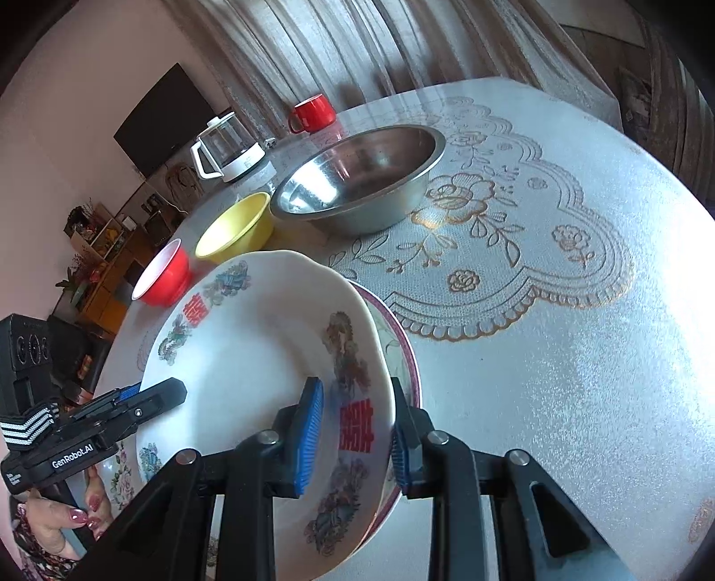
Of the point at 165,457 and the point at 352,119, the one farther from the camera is the point at 352,119.
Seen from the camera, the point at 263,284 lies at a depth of 0.172 m.
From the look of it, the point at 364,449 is 0.098 m from the camera.
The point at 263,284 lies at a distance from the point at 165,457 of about 0.149 m.
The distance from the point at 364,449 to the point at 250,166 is 0.701 m.
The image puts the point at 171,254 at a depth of 0.369 m.
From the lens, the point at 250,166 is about 0.591 m away.
